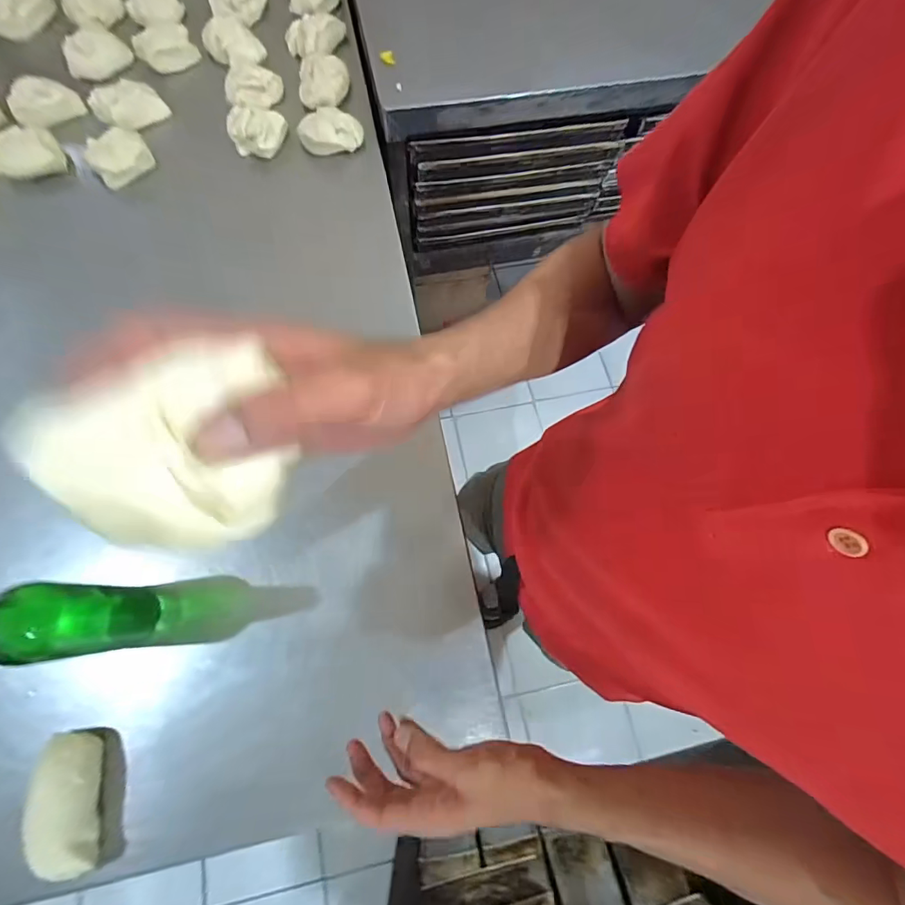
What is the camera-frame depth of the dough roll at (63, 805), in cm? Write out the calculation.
Edges: (64, 732), (59, 881)
True size across the view ≈ 15.8 cm
Size in pixels = √((64 − 59)² + (881 − 732)²) = 149 px
Focal length ≈ 440 px
Depth = focal length × true size ÷ size in pixels = 440 × 15.8 ÷ 149 = 46.7 cm
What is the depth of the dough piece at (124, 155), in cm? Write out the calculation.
Edges: (92, 172), (143, 139)
True size across the view ≈ 10.1 cm
Size in pixels = √((143 − 92)² + (172 − 139)²) = 61 px
Depth = focal length × true size ÷ size in pixels = 440 × 10.1 ÷ 61 = 72.9 cm
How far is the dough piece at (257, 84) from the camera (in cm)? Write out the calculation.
Edges: (224, 86), (284, 86)
True size across the view ≈ 10.9 cm
Size in pixels = 284 − 224 = 60 px
Depth = focal length × true size ÷ size in pixels = 440 × 10.9 ÷ 60 = 79.9 cm
